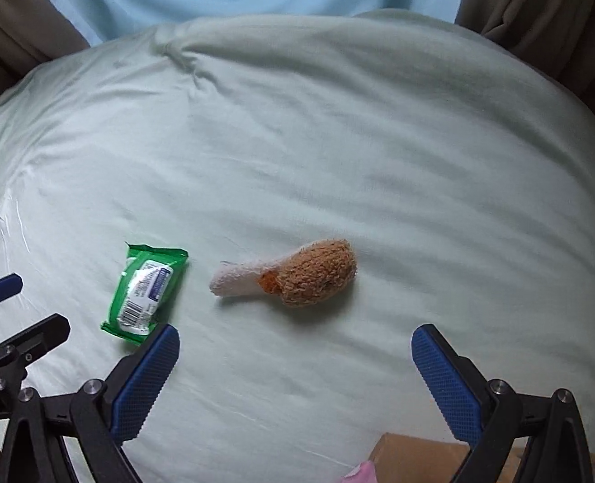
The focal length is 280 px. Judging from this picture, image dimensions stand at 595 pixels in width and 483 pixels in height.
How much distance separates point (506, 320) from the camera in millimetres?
201

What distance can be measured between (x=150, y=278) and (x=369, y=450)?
25.5 cm

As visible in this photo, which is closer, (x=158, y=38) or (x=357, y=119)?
(x=357, y=119)

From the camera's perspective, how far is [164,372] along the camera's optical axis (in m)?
0.092

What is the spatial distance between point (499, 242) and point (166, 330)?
0.926ft

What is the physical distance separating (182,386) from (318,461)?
0.147 meters

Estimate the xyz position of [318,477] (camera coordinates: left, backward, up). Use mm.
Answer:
(-21, -189, -221)

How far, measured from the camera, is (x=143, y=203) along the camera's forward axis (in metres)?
0.274

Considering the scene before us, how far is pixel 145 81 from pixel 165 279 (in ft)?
1.071

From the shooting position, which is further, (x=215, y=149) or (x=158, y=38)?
(x=158, y=38)

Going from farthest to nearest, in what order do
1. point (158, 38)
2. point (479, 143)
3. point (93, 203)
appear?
point (158, 38)
point (93, 203)
point (479, 143)

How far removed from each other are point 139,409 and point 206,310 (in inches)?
6.89

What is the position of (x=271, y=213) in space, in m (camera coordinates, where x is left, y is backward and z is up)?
(0.025, -0.256, 0.027)

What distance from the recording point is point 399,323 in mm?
219

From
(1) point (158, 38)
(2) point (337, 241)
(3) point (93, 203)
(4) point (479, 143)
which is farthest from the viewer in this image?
(1) point (158, 38)

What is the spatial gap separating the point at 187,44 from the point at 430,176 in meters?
0.376

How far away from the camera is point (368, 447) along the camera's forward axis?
0.193m

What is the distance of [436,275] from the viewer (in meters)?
0.223

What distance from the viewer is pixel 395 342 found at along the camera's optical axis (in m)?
0.215

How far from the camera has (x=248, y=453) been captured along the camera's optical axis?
201 mm

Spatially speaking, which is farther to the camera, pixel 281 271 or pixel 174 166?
pixel 174 166

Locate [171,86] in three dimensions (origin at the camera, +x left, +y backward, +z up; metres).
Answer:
(0.178, -0.319, 0.222)

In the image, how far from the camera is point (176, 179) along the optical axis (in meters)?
0.277
